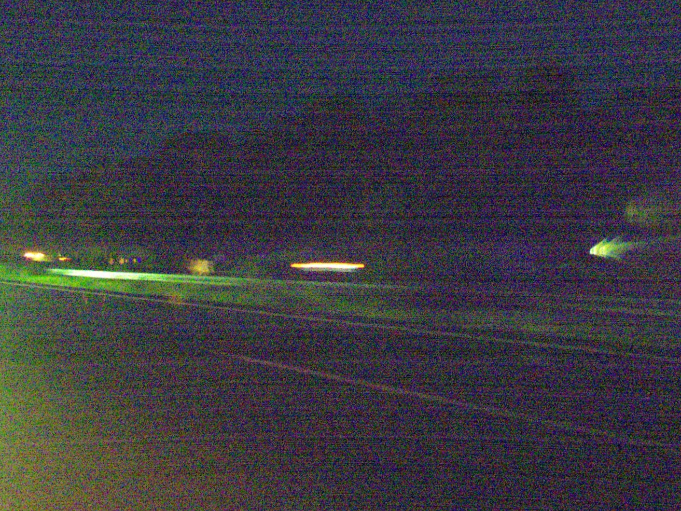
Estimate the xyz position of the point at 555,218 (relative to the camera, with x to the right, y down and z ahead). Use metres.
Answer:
(14.84, -2.47, 35.47)

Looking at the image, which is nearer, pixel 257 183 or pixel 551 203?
pixel 551 203

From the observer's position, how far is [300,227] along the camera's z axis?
49839mm

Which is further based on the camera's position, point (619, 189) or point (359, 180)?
point (359, 180)

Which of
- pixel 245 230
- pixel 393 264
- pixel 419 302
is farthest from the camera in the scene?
pixel 245 230

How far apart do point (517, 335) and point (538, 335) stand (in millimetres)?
369

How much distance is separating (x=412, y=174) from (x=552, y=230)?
39.9 feet

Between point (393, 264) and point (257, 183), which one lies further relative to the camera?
point (257, 183)

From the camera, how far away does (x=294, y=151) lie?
56049 millimetres

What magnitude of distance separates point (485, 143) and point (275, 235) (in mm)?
24275

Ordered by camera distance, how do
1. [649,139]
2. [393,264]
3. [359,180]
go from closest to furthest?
[393,264] < [649,139] < [359,180]

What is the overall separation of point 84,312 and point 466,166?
97.7ft

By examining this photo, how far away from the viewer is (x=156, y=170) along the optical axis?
7321 cm

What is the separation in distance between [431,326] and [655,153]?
83.2 feet

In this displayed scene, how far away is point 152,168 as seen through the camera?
73.0 m

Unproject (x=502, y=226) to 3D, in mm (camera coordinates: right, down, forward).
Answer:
(11581, -2021, 36775)

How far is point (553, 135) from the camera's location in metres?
34.6

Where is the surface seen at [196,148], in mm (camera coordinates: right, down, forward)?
(-20089, -14498, 72035)

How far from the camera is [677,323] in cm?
905

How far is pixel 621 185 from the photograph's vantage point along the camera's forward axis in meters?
29.9

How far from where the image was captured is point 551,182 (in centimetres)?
3342

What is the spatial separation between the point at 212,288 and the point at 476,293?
9.96 m

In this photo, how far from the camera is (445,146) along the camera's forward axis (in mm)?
39799
